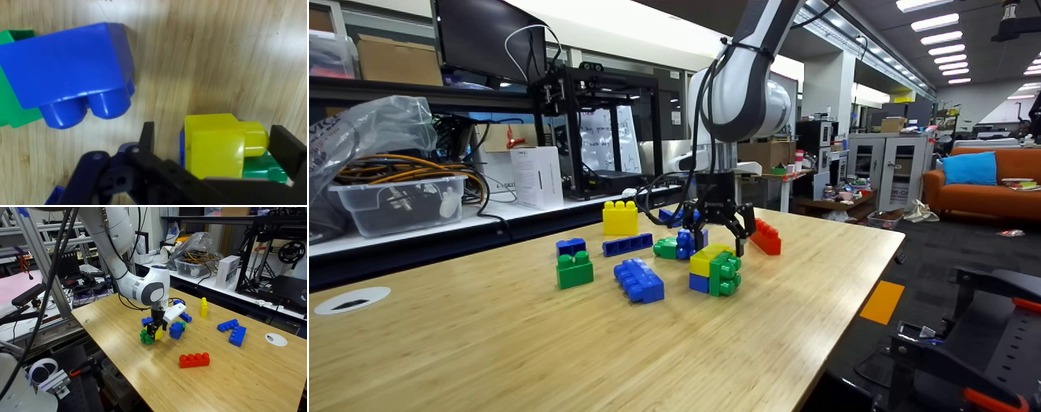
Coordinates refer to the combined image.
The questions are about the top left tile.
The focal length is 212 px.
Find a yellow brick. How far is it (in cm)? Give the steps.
Location: (217, 151)
Edge pixels: (184, 146), (267, 144)
Span in pixels = sqrt((267 - 184)**2 + (146 - 144)**2) = 83 px
Physical span ~ 5.7 cm
Distance from the camera = focal length * physical span / span in pixels = 212 * 5.7 / 83 = 14.6 cm
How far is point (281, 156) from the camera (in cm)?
14.3
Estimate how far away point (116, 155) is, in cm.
11.9
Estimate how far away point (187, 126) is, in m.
0.145
